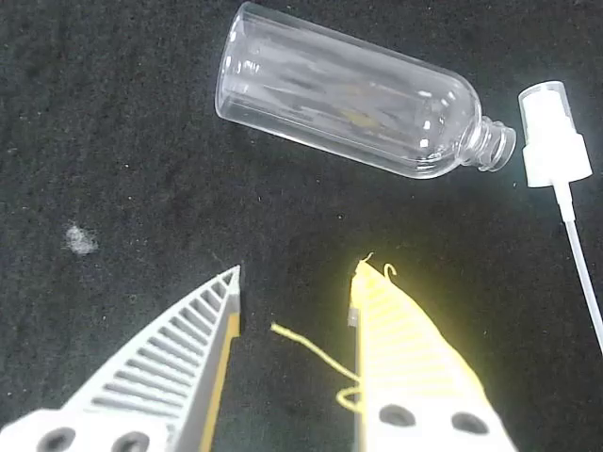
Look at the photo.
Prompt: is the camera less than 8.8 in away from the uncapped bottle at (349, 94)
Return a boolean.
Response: true

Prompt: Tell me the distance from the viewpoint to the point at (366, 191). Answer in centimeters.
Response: I'd estimate 18.5 cm.

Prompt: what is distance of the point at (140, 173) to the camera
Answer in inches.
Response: It's 6.8 in away.

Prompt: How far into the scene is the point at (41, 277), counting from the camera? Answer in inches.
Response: About 6.5 in.

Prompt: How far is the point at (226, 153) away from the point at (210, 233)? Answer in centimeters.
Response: approx 3.4 cm

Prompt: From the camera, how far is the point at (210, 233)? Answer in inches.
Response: Depth: 6.9 in.

